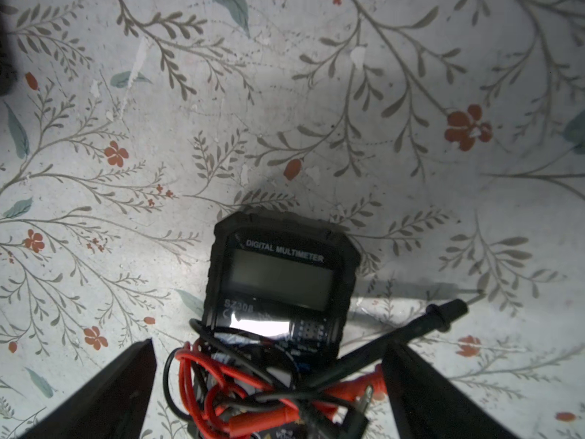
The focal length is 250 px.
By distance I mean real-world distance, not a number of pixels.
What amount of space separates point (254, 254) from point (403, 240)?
0.265ft

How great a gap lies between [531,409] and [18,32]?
1.167 feet

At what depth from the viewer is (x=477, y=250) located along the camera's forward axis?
0.136 m

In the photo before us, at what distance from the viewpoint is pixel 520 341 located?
143 millimetres

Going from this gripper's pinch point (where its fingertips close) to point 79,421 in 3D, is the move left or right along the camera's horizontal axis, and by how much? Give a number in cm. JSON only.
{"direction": "left", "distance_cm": 4.4}

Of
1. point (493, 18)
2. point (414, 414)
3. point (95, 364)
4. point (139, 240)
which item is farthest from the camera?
point (95, 364)

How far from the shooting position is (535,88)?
0.119 m

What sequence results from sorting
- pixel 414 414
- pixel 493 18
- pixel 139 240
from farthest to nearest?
1. pixel 139 240
2. pixel 493 18
3. pixel 414 414

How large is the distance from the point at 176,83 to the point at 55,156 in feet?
0.307

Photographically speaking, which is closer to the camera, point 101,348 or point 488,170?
point 488,170

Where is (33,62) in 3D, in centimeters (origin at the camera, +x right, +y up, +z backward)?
(-15.5, 8.7, -13.2)

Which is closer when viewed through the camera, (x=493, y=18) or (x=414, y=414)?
(x=414, y=414)

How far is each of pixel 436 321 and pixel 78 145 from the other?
22.3 centimetres

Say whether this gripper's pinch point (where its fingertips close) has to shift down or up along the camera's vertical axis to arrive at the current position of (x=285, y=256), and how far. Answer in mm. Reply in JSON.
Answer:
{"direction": "up", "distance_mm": 34}

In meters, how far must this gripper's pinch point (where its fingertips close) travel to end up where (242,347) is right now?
0.027

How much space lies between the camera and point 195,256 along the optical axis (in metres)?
0.149

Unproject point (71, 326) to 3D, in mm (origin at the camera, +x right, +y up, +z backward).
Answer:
(-163, -73, -169)

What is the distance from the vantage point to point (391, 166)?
130 mm

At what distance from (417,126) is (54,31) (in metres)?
0.206

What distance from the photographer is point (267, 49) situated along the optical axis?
0.123m

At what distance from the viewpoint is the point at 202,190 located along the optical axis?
0.460 feet

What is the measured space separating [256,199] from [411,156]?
0.271 feet

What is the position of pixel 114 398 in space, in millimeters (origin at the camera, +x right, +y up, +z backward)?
(-53, -49, -69)

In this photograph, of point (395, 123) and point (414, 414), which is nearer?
point (414, 414)

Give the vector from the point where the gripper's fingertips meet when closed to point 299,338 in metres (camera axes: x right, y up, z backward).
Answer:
(0.011, -0.003, -0.022)

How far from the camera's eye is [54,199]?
14.9 cm

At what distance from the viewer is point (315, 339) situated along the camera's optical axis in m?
0.118
